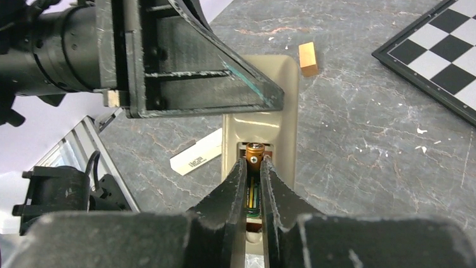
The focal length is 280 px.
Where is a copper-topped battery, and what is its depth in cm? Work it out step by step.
Location: (255, 148)
Edges: (253, 172), (255, 143)
Span in the image = √((255 − 253)² + (172 − 143)²) = 29 px
Real span ≈ 1.6 cm
Distance from the camera = focal length × real span / span in the image = 280 × 1.6 / 29 = 15.4 cm
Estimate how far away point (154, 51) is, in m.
0.163
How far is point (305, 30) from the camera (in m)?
0.504
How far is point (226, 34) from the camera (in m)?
0.590
